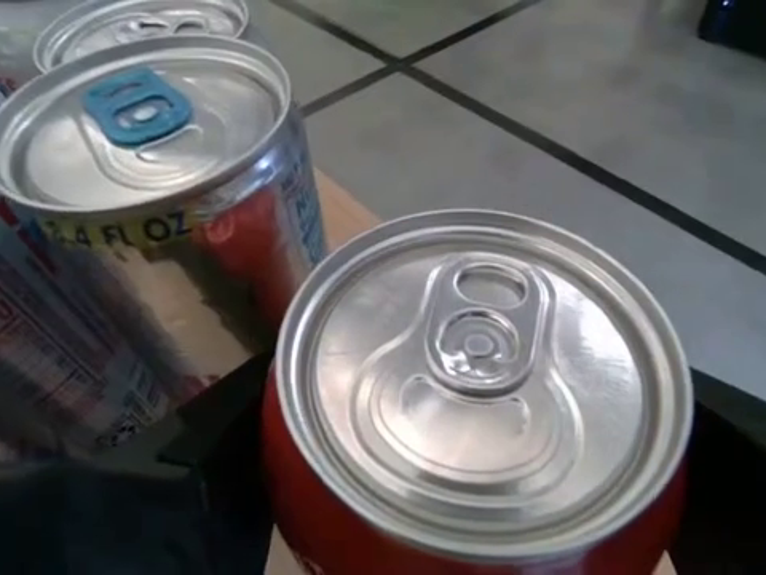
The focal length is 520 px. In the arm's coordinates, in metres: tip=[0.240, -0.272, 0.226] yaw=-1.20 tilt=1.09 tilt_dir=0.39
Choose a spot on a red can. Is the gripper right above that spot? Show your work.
Red can: pixel (479, 384)
Where the gripper would land: (447, 376)
Error right in the image ≈ 0.001 m
Error up in the image ≈ -0.023 m
Image right, in the arm's axes = (cos(yaw), sin(yaw)) = (cos(-1.20), sin(-1.20)) = (0.362, -0.932)
Image up, in the arm's axes = (-sin(yaw), cos(yaw)) = (0.932, 0.362)
Move = error right · image right + error up · image up = 0.001 · (0.362, -0.932) + (-0.023) · (0.932, 0.362) = (-0.021, -0.009) m
Goal = tip + move = (0.240, -0.272) + (-0.021, -0.009) = (0.219, -0.281) m
Distance to move = √((-0.021)² + (-0.009)²) = 0.023 m
Lined up (within 0.02 m)? 0.023 ≥ 0.02, so no
